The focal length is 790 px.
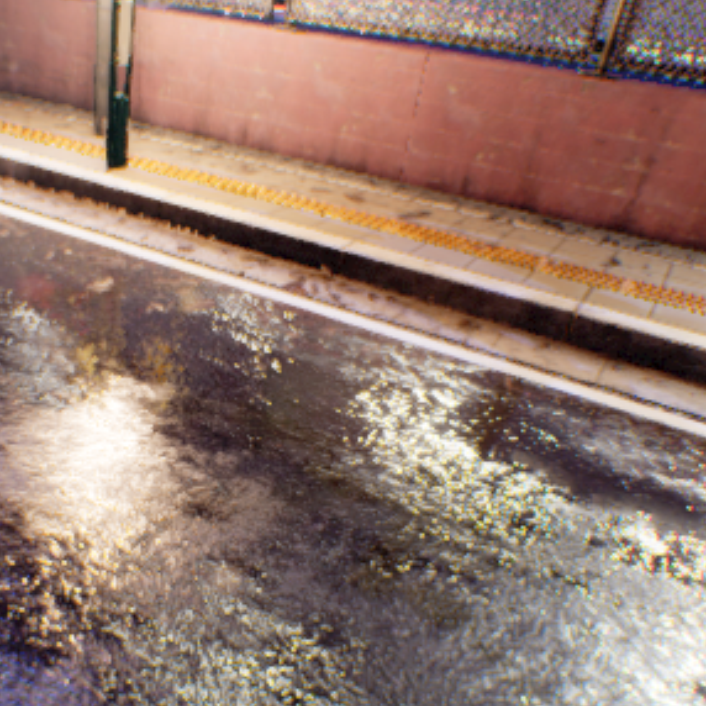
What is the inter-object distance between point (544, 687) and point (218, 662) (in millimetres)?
910

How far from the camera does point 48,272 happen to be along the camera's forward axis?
440 centimetres

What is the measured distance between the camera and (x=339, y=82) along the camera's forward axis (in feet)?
22.2

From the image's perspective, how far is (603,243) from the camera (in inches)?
244

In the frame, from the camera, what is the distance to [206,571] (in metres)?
2.37

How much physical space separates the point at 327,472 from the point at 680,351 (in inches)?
91.0

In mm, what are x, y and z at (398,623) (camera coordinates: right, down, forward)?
(122, 811, 2362)

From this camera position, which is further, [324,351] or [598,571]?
[324,351]

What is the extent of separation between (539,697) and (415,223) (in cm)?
412

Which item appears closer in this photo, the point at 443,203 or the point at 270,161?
the point at 443,203

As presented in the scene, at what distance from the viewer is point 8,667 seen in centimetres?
186

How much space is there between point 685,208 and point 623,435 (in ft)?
9.42

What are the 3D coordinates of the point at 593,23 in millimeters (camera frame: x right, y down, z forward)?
(1547, -2204, 5992)

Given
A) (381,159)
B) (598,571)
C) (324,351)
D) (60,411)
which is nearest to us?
(598,571)

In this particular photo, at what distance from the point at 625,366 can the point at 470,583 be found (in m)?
2.32

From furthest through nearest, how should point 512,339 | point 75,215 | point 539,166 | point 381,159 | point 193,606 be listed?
point 381,159 > point 539,166 > point 75,215 > point 512,339 > point 193,606

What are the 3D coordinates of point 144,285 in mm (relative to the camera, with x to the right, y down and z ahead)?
(-1228, -389, 4488)

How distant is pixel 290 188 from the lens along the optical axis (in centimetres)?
628

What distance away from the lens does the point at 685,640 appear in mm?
2589

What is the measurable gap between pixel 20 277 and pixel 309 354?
1.72 metres

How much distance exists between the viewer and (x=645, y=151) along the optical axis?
6.12m

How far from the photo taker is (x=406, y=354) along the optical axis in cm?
425
